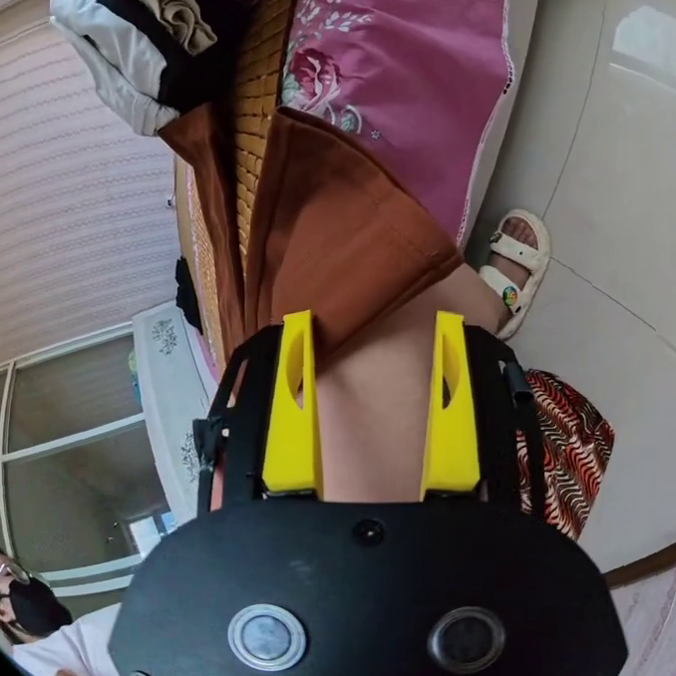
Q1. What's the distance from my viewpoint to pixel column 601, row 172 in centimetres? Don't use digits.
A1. thirty-one centimetres

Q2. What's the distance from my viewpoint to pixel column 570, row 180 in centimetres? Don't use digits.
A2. thirty-seven centimetres

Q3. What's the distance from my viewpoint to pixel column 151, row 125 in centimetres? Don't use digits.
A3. thirty-three centimetres

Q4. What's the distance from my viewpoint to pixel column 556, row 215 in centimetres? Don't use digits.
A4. forty-two centimetres

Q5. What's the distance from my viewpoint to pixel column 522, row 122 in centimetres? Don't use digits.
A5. thirty-nine centimetres

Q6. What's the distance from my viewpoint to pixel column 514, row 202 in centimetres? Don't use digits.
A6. forty-eight centimetres

